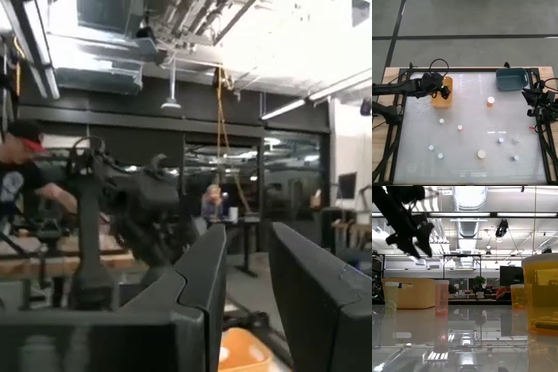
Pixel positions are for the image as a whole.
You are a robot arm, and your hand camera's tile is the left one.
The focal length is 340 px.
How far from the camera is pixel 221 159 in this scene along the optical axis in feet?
16.61

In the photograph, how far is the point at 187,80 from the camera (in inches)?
196.96

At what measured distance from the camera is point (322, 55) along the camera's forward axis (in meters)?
3.96

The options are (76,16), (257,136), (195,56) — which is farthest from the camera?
(257,136)

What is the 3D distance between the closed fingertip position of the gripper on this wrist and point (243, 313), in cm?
82.2

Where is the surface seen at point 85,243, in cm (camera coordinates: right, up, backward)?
(-21.3, -12.2, -74.6)

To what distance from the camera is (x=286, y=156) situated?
5.21 m

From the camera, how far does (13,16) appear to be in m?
2.49

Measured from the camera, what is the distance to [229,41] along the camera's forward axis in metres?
3.81

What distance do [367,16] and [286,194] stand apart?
8.972ft

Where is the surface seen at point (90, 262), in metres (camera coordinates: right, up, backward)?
(-0.200, -0.163, -0.738)

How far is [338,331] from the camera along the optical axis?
61 millimetres

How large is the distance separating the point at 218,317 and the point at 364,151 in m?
5.42

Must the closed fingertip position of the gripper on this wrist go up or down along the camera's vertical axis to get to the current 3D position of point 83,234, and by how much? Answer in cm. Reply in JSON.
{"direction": "down", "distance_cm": 8.5}

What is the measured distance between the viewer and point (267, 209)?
5.14 m

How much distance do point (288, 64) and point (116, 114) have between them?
7.967 feet

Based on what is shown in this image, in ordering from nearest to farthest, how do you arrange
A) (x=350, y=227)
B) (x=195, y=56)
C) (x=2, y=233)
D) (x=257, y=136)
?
(x=2, y=233)
(x=350, y=227)
(x=195, y=56)
(x=257, y=136)

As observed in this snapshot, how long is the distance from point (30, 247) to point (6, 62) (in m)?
2.93

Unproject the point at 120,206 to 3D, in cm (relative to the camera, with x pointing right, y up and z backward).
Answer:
(-10.0, -3.1, -53.7)

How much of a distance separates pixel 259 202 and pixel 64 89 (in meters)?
3.20

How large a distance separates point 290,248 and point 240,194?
5.06 metres

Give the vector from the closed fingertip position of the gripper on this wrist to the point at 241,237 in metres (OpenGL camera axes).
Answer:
(0.804, -0.739, -4.841)

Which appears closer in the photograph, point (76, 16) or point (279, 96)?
point (76, 16)

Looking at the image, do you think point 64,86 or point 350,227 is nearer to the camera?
point 350,227

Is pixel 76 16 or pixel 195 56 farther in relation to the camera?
pixel 195 56

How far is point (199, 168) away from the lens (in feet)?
16.41

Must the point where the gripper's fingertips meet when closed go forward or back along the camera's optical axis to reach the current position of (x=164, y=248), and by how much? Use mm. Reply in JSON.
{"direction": "forward", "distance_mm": 405}
